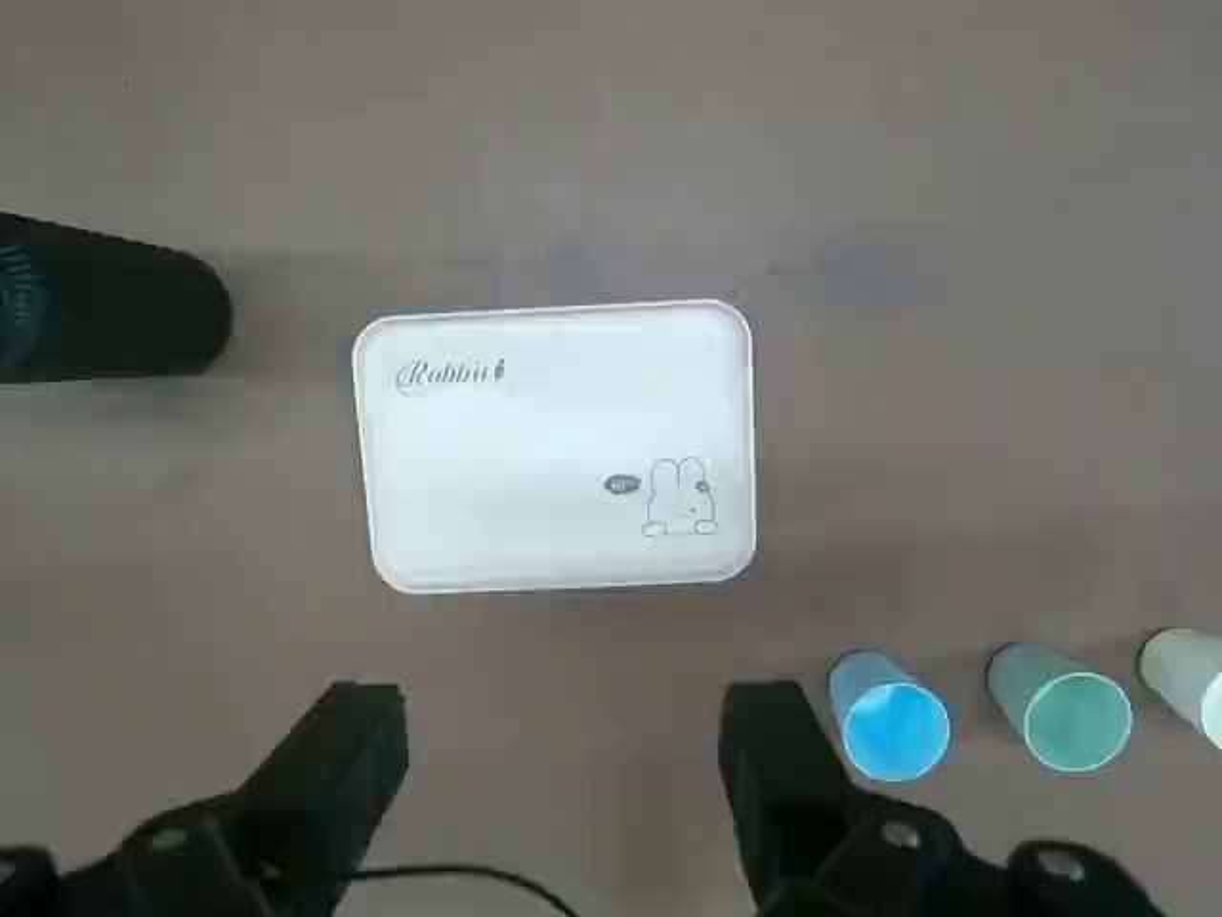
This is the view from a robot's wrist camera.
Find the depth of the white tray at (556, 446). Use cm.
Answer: 58.7 centimetres
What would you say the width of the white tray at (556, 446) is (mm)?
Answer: 311 millimetres
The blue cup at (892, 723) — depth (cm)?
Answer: 54.7 centimetres
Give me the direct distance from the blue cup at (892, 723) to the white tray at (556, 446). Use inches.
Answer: 13.0 inches
